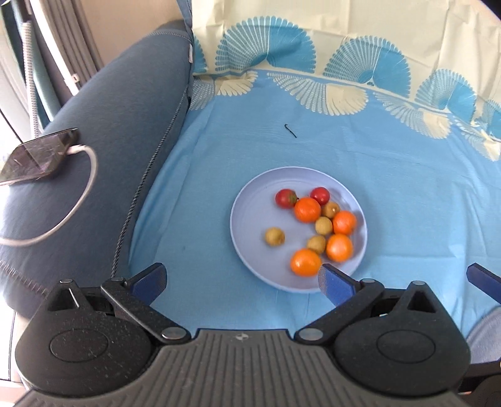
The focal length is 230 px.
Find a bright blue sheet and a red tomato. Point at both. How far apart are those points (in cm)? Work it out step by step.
Bright blue sheet: at (428, 195), depth ≈ 34.9 cm
Red tomato: at (286, 198), depth ≈ 32.9 cm
Difference across the image ≈ 30.0 cm
Depth difference = 34.9 - 32.9 = 2.0 cm
Straight-line distance = √(difference across the image² + depth difference²) = √(30.0² + 2.0²) = 30.1 cm
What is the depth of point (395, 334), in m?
0.05
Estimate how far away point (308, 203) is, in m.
0.32
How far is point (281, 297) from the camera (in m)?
0.28
